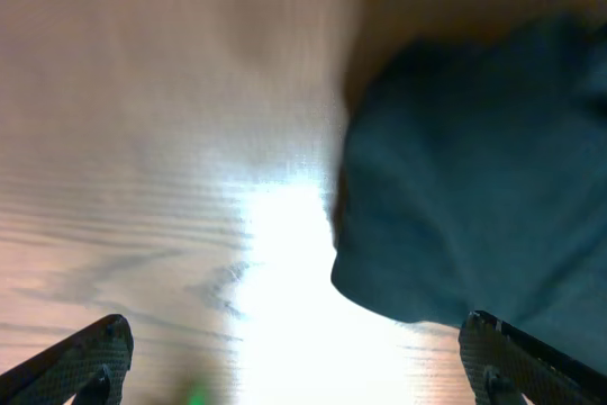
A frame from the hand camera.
<question>To line the hand up with the garment at (498, 169), how far left or right, and how far up or down?
A) 0.099 metres to the right, then 0.009 metres up
B) 0.099 metres to the left, then 0.009 metres up</question>
<answer>A</answer>
<question>Please estimate how far the garment at (498, 169) lies ahead of the gripper tips along its pointing axis.
A) 0.095 metres
B) 0.051 metres
C) 0.027 metres</question>
<answer>A</answer>
